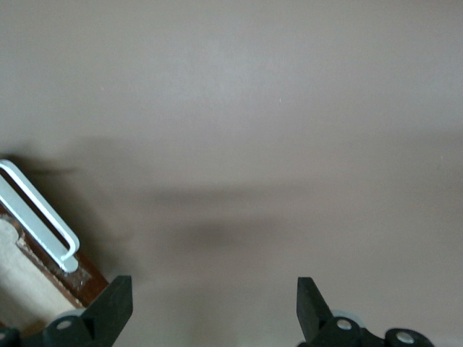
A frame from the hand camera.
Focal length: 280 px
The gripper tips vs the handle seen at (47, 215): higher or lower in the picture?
lower
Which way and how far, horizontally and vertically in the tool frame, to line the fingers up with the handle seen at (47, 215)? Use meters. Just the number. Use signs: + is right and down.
[-0.252, 0.040]
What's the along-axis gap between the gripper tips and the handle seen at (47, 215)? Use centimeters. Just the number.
23.1
